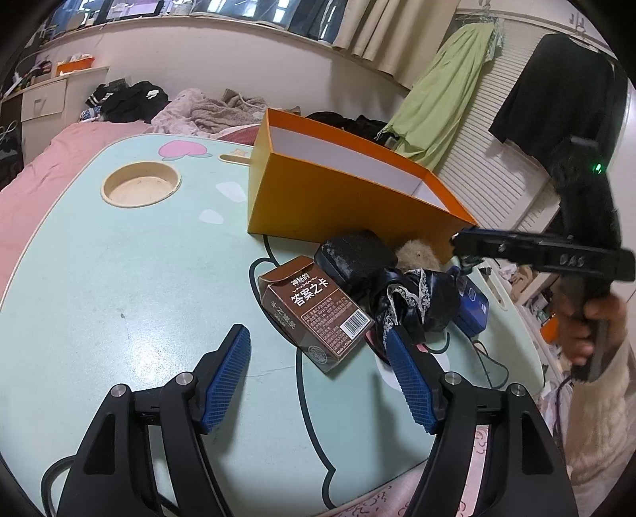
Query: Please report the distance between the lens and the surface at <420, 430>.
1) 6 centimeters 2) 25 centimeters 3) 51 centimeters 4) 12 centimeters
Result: 4)
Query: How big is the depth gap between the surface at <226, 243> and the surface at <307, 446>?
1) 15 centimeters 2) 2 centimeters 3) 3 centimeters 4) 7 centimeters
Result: 4)
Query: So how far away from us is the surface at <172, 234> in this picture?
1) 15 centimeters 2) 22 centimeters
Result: 1)
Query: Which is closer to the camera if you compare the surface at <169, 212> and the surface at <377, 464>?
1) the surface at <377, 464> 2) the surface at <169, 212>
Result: 1)
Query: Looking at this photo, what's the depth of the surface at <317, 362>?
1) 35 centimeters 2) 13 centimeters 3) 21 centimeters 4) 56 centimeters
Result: 2)
